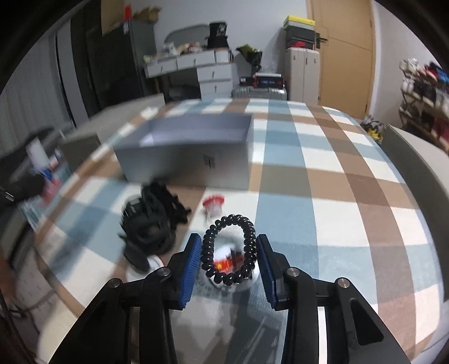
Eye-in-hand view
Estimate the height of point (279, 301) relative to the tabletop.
61 millimetres

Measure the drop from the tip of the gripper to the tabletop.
24 millimetres

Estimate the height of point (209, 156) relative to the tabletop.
46 millimetres

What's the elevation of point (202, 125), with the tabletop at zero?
46 millimetres

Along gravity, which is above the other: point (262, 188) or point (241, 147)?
Point (241, 147)

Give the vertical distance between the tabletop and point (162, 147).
59 millimetres

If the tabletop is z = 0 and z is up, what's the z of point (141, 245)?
28 millimetres

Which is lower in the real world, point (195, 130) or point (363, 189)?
Point (363, 189)

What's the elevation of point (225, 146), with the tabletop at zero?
59 millimetres

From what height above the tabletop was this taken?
140 millimetres

